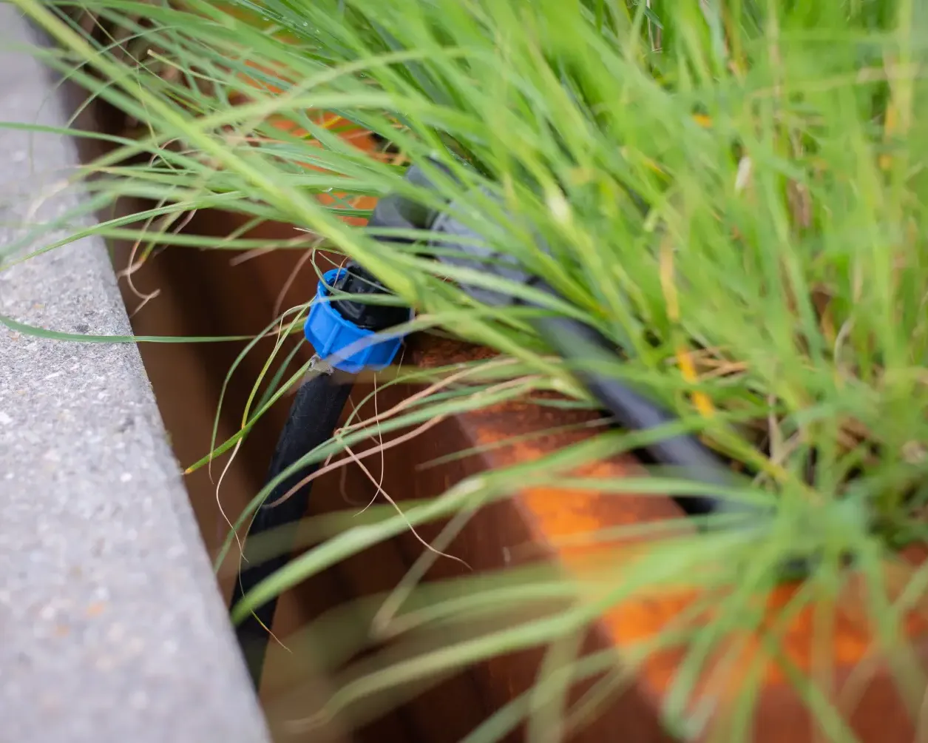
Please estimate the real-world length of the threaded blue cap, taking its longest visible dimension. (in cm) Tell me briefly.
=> 2.7 centimeters or so.
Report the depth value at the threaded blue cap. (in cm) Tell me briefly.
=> Roughly 33.1 centimeters.
